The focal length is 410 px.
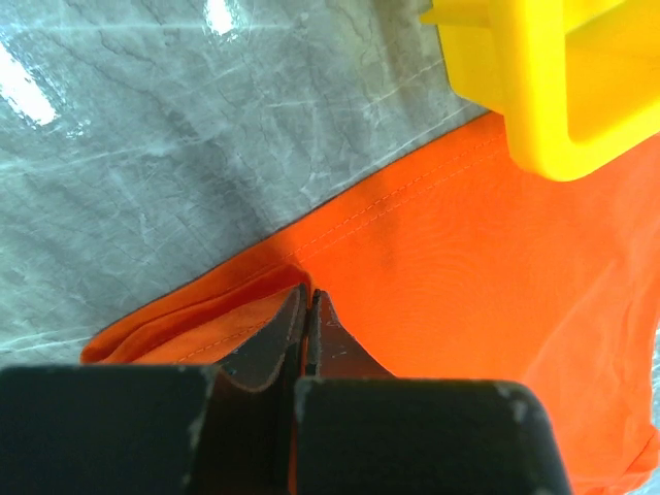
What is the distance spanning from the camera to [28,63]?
110 millimetres

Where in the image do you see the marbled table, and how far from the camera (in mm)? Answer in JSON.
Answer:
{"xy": [156, 155], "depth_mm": 133}

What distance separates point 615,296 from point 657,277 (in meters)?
0.046

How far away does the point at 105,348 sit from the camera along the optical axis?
0.516 ft

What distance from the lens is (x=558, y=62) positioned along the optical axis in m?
0.096

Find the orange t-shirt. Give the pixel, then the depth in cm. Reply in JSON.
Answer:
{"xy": [464, 268], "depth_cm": 20.8}

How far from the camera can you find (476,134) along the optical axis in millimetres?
174

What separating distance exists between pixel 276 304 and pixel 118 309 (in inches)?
2.42

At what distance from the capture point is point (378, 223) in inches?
6.95

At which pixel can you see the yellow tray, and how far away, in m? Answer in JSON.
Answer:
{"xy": [547, 93], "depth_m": 0.099}

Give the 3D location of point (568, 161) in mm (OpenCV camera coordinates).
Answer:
(68, -25, 113)

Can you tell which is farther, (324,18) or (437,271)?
(437,271)

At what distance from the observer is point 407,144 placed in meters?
0.165

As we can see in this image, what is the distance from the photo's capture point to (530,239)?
0.712 feet

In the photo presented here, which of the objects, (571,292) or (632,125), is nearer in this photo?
(632,125)

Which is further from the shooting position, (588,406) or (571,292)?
(588,406)

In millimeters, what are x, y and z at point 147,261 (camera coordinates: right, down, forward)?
(-67, 4, 150)

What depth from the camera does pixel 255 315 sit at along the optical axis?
167 millimetres

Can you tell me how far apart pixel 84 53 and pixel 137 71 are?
14 millimetres

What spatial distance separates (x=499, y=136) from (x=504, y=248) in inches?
2.47
